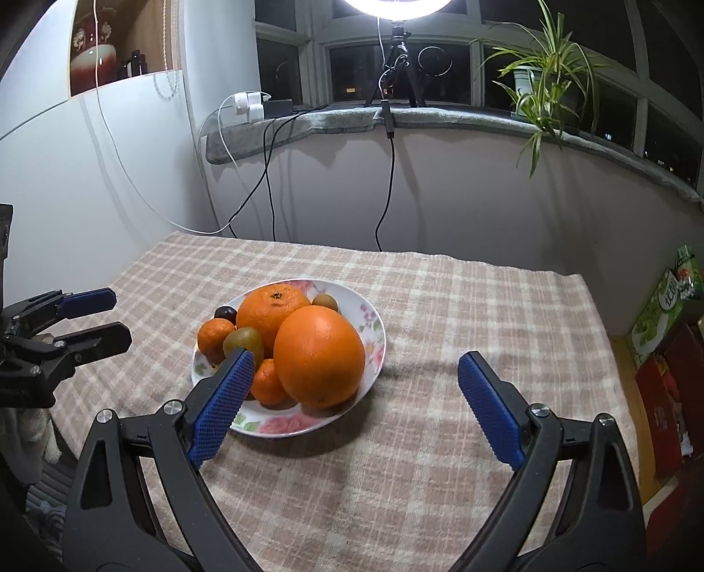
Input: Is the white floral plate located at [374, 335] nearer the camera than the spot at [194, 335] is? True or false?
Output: true
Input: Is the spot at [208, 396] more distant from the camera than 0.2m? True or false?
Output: false
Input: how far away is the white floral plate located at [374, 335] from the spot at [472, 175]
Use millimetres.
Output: The real-world distance between the spot at [472, 175] and the white floral plate located at [374, 335] is approximately 345mm.
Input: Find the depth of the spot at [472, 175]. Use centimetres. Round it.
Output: Seen from the camera, the spot at [472, 175] lies at a depth of 41cm.
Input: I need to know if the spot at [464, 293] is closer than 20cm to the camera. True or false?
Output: false
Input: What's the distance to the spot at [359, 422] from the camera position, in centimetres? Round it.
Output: The spot at [359, 422] appears at a camera distance of 19cm.
